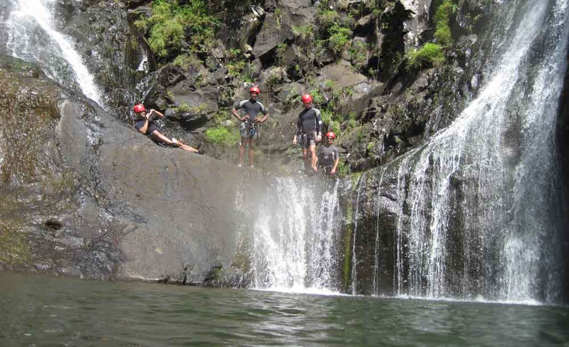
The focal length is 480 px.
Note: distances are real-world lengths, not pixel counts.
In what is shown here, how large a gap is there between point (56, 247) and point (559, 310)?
7903 millimetres

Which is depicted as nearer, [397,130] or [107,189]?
[107,189]

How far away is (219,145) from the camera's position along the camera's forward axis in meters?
17.1

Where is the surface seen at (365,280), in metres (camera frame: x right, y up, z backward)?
(1.63, -2.17, -9.81)

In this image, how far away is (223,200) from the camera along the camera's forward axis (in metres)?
10.1

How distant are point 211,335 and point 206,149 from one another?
41.4 ft

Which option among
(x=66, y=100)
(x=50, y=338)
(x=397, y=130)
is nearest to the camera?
(x=50, y=338)

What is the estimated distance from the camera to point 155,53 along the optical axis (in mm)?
19688

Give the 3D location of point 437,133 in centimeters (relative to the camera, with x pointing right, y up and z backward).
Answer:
(377, 99, -1188)

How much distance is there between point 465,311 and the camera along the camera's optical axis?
6469mm

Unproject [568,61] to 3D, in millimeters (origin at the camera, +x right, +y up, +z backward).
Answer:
(5736, 2274, -9766)

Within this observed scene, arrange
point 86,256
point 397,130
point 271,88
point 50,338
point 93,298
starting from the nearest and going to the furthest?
point 50,338, point 93,298, point 86,256, point 397,130, point 271,88

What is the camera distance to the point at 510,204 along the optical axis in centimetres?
930

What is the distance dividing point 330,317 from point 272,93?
14.6 m

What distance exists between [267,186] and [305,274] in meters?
2.11

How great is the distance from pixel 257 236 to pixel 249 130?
2.57 m

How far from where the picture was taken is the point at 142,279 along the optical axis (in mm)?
8250

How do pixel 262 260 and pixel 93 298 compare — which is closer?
pixel 93 298

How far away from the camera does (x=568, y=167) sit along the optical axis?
9.02 metres

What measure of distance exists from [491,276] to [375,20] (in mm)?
13545

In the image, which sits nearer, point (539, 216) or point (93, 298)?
point (93, 298)

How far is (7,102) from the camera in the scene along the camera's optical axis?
927cm

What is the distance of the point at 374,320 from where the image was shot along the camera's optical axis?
17.1 feet
